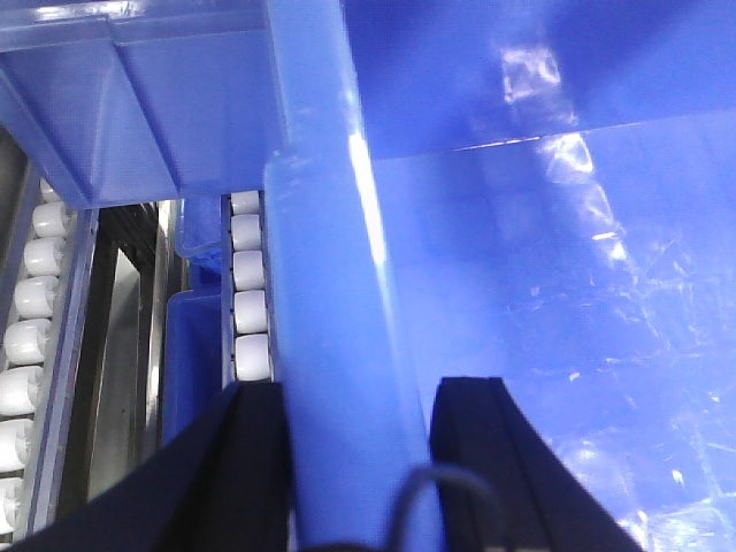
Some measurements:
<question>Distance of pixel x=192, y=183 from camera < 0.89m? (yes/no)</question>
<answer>Yes.</answer>
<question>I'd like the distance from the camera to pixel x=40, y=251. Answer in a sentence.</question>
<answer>From the viewpoint of this photo, pixel x=40, y=251 is 0.466m away.</answer>
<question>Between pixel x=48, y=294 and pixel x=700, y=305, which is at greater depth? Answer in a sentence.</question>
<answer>Of pixel x=48, y=294 and pixel x=700, y=305, the camera is farther from pixel x=48, y=294.</answer>
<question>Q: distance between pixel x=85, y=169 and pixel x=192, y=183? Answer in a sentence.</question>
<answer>The distance from pixel x=85, y=169 to pixel x=192, y=183 is 0.075m.</answer>
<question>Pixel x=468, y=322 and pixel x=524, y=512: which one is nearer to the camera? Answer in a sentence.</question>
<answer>Of the two, pixel x=468, y=322 and pixel x=524, y=512, the one nearest the camera is pixel x=524, y=512.</answer>
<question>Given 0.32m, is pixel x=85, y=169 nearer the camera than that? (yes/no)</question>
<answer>No.</answer>
